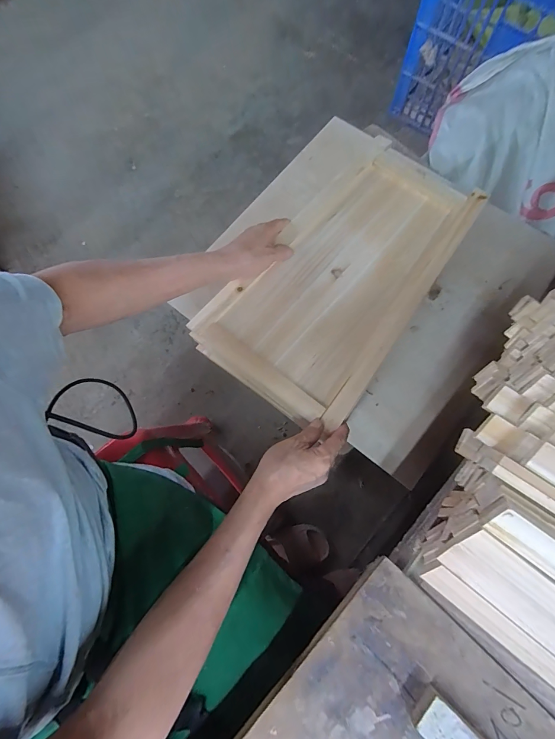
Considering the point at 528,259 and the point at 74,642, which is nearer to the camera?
the point at 74,642

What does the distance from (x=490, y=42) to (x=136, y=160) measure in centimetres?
118.5

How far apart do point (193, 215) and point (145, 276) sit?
0.97m

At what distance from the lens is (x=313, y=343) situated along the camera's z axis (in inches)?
18.74

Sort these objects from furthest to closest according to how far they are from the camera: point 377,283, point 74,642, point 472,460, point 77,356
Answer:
point 77,356 > point 377,283 > point 472,460 > point 74,642

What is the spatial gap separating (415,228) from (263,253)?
0.25 meters

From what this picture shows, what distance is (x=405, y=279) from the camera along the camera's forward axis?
0.49m

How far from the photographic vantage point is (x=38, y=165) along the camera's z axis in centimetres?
126.9

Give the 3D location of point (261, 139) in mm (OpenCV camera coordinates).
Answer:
(-65, -924, 1334)

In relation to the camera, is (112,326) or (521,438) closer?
(521,438)

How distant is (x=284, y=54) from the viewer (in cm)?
140.9

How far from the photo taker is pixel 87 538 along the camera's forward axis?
11.67 inches

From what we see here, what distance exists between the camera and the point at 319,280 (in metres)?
0.50

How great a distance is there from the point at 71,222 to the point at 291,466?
4.376ft

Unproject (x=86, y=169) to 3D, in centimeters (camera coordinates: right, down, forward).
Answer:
(-73.9, -77.3, 128.1)

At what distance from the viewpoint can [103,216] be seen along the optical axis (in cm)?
123.4

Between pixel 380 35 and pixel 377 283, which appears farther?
pixel 380 35

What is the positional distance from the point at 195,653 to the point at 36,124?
188.6 cm

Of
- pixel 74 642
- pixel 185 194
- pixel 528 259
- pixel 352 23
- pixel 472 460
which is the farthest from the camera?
pixel 352 23

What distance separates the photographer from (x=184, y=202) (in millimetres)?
1252

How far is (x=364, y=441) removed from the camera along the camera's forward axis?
1.965 ft

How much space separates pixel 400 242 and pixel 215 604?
52.5cm

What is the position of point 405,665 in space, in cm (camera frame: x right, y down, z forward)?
(11.4, 26.5, 29.7)
